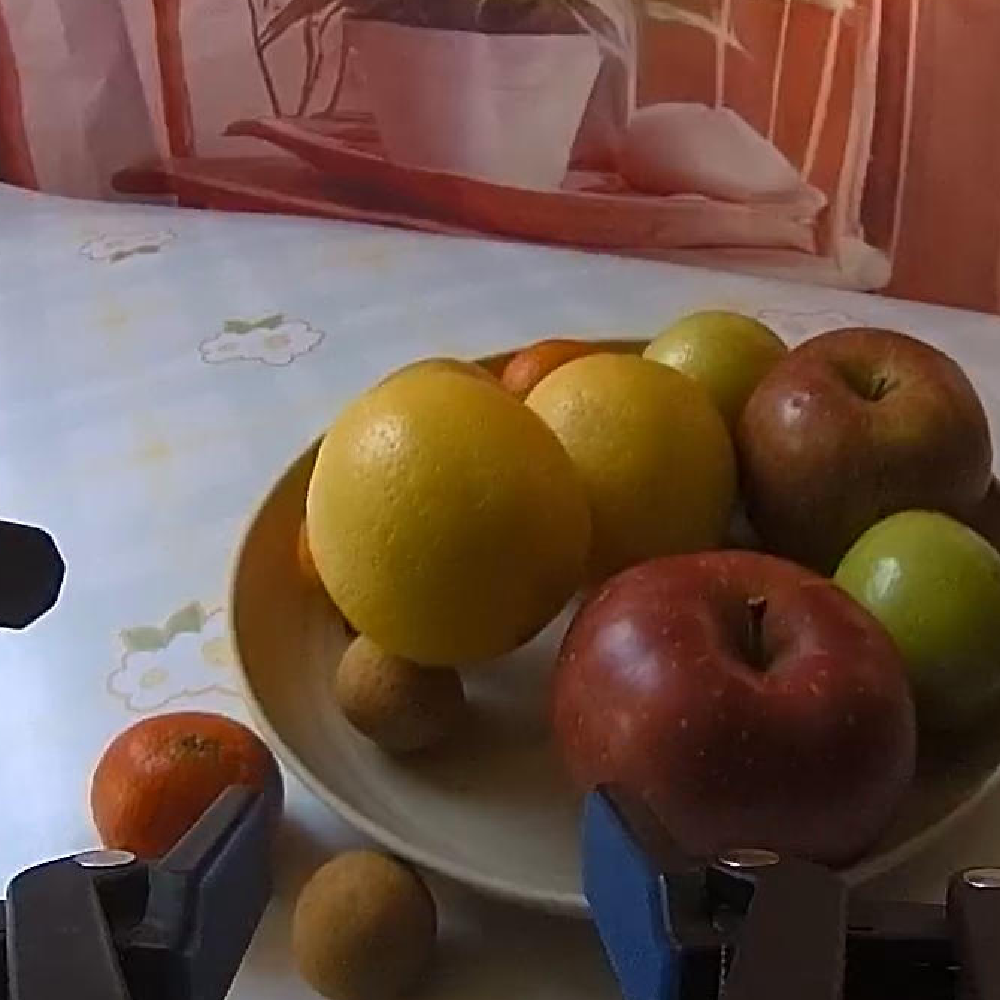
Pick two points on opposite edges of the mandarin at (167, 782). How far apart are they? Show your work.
Actual size ≈ 3.8 cm
Endpoints: (89, 810), (266, 747)
Size in the image = √((266 − 89)² + (810 − 747)²) = 188 px
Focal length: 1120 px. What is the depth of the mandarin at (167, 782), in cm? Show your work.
Distance = focal length × actual size ÷ size in the image = 1120 × 3.8 ÷ 188 = 22.6 cm
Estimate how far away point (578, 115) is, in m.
0.517
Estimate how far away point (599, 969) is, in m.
0.202
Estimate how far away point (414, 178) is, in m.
0.584
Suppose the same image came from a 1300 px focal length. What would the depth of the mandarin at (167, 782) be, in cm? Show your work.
Distance = focal length × actual size ÷ size in the image = 1300 × 3.8 ÷ 188 = 26.3 cm
